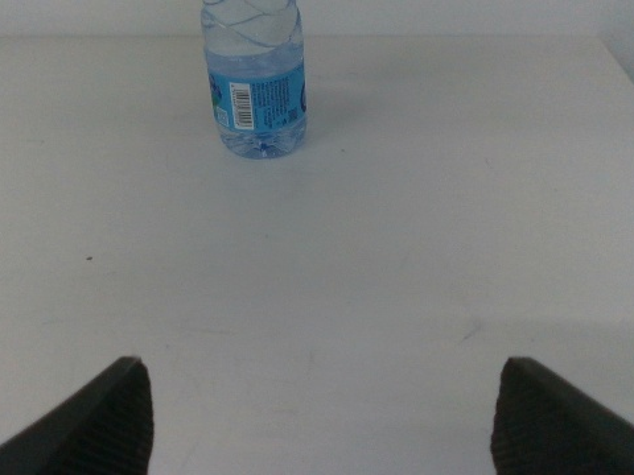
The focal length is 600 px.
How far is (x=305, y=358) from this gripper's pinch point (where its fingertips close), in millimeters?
164

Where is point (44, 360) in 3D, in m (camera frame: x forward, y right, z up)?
(0.283, -0.131, -0.059)

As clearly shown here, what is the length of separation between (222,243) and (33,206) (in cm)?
13.4

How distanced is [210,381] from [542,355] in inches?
6.00

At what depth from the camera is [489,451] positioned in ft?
0.797

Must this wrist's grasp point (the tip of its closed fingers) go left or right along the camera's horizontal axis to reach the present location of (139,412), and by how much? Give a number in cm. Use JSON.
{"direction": "left", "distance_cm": 3.4}

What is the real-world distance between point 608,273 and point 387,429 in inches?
6.04

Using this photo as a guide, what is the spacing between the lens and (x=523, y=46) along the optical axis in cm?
55.4

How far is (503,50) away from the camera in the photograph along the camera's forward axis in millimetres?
547

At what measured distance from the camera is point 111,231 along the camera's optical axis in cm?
35.9

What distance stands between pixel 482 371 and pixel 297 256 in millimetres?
118

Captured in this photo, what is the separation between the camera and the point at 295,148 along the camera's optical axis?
16.80 inches

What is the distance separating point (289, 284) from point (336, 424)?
3.48 inches

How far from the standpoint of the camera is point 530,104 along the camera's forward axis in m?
0.467

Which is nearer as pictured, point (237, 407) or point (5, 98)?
point (237, 407)

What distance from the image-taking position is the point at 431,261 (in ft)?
1.086

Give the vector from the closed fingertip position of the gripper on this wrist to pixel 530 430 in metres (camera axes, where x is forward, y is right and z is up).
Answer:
(-0.016, 0.034, -0.001)

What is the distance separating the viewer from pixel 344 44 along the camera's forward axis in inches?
22.53

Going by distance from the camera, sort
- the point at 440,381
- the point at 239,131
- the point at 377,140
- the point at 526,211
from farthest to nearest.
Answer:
the point at 377,140, the point at 239,131, the point at 526,211, the point at 440,381

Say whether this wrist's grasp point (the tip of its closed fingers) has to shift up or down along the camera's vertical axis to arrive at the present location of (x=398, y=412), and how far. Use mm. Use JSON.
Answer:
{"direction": "down", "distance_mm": 44}

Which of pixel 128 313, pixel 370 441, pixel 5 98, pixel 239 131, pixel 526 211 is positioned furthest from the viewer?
pixel 5 98

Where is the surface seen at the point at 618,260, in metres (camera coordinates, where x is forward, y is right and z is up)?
(0.327, 0.161, -0.012)

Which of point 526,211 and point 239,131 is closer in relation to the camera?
point 526,211

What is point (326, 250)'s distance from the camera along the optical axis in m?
0.340

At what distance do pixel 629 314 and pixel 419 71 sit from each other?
11.54 inches

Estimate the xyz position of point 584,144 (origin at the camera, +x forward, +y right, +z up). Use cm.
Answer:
(41.8, 18.3, 6.4)

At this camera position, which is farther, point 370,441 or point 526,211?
point 526,211
